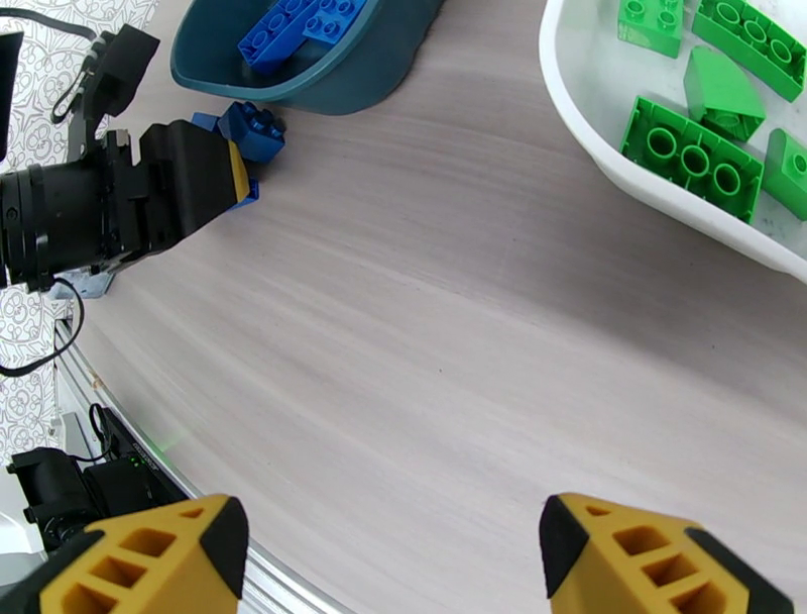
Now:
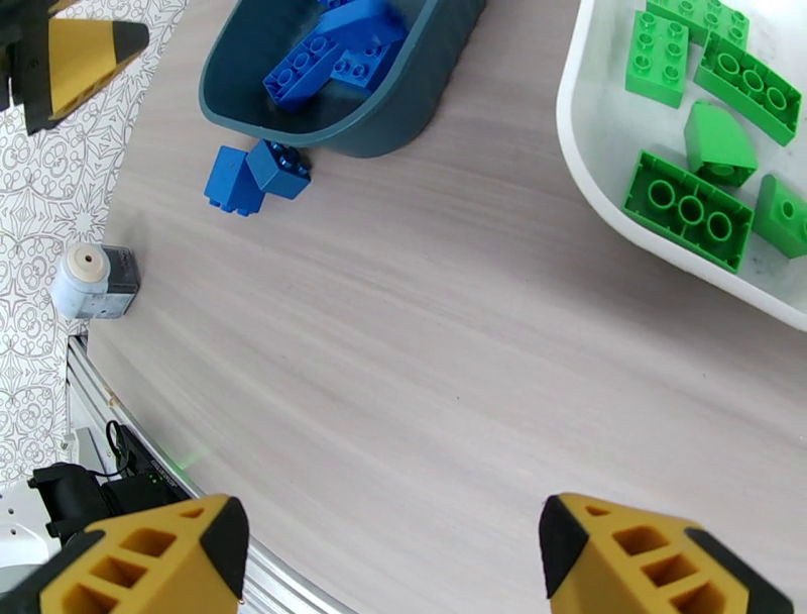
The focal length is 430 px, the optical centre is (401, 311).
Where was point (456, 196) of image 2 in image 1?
[436, 151]
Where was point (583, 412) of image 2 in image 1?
[579, 386]
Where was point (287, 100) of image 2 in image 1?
[262, 62]
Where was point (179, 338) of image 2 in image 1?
[156, 315]
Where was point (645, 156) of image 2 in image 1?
[641, 101]
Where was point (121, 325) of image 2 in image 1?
[102, 305]
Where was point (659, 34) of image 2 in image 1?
out of view
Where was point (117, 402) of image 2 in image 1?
[101, 385]
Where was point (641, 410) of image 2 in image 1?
[643, 385]
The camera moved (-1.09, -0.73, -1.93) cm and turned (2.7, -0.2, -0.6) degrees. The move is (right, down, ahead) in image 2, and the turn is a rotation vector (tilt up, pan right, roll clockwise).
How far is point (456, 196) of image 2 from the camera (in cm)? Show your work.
In image 1: (436, 151)
Lens distortion: too large to triangulate
Depth by eye ≈ 22.1 cm
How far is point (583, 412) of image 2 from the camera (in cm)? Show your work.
In image 1: (579, 386)
Lens distortion: too large to triangulate
Depth by eye ≈ 19.1 cm
